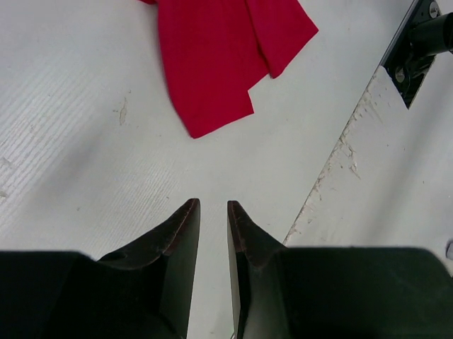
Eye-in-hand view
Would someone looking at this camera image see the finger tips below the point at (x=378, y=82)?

Yep.

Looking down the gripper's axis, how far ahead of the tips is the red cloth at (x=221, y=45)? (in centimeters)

Looks like 23.7 centimeters.

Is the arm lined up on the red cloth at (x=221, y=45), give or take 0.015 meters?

Nope

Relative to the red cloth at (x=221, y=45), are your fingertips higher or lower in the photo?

The fingertips are lower in the photo.

